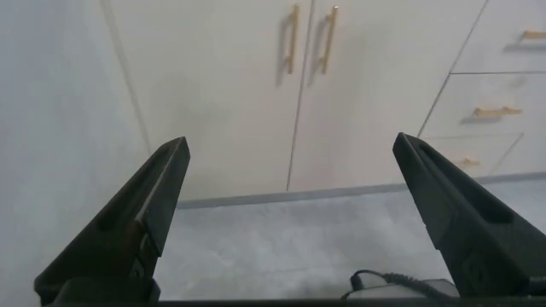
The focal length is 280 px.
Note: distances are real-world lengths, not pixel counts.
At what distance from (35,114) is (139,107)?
268 millimetres

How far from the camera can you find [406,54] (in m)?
0.67

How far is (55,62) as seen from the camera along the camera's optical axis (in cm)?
43.6

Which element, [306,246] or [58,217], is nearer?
[58,217]

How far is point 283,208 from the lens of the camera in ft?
3.38

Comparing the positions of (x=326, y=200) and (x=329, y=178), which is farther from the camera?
(x=326, y=200)

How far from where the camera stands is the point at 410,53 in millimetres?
675

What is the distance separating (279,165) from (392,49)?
43.7cm

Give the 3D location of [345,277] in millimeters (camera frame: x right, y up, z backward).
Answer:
(228, -374, -863)

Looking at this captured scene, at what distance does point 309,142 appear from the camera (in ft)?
2.69

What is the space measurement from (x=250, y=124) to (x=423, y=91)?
1.589 ft

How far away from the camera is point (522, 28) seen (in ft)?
2.23

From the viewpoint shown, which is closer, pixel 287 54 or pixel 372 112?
pixel 287 54

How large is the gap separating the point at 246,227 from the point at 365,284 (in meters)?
0.45

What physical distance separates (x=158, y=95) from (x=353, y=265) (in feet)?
2.50

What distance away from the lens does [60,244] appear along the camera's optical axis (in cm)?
43.8

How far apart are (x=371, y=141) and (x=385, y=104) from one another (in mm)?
134

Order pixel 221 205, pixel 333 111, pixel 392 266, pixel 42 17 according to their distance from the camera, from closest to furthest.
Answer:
1. pixel 42 17
2. pixel 333 111
3. pixel 392 266
4. pixel 221 205

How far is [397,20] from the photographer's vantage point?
615mm

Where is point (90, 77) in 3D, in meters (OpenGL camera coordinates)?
(-0.343, 0.152, -0.527)

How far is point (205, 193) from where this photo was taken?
2.912ft

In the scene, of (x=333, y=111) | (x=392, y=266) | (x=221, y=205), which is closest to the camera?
(x=333, y=111)

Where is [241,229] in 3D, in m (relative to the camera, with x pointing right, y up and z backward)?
(-0.105, -0.249, -0.958)
